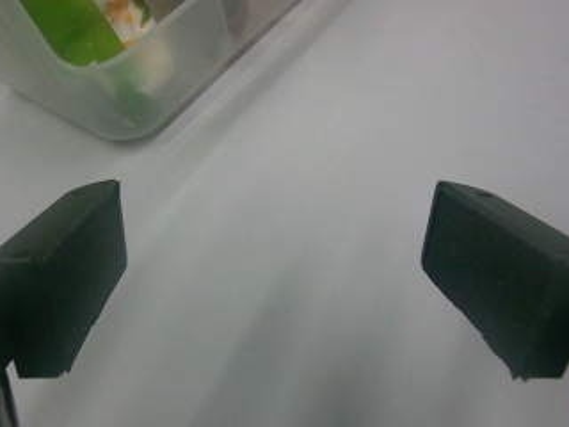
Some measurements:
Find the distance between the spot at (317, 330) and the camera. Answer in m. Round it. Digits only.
0.14
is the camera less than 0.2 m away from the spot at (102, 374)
Yes
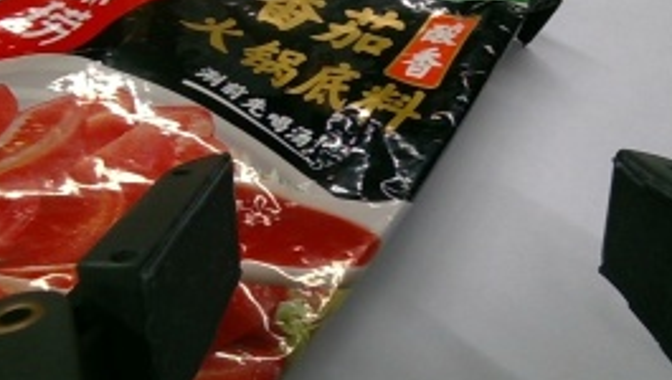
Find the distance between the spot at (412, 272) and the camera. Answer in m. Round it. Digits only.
0.14
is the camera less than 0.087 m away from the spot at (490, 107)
No
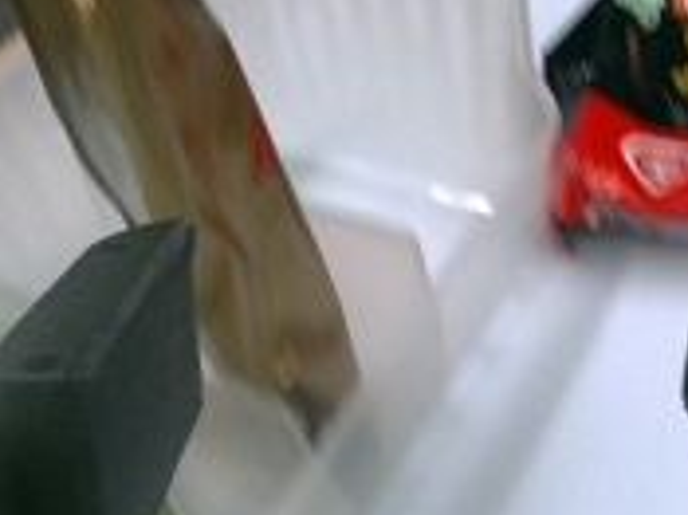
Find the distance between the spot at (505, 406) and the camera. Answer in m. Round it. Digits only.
0.25
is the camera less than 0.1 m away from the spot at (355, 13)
No
